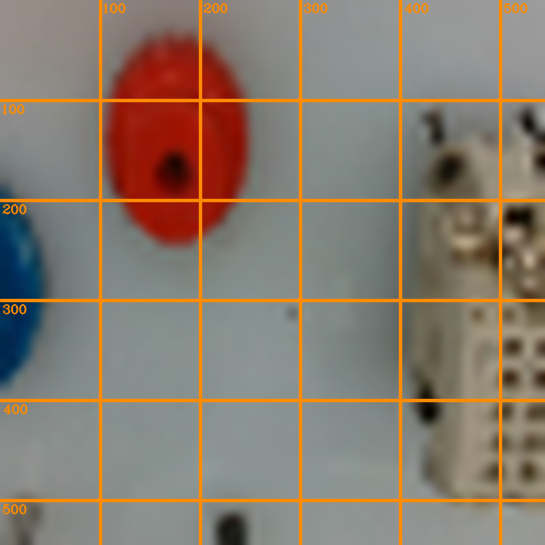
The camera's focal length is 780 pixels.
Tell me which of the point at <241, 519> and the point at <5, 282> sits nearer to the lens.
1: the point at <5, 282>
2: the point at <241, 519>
1
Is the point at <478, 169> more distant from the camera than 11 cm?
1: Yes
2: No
1
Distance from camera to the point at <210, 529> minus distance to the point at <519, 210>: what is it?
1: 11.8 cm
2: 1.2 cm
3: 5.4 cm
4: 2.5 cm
1
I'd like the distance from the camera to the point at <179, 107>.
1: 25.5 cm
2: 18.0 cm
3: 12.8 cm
1
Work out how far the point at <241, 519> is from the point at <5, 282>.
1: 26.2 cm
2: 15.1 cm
2
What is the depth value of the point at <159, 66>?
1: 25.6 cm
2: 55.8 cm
1
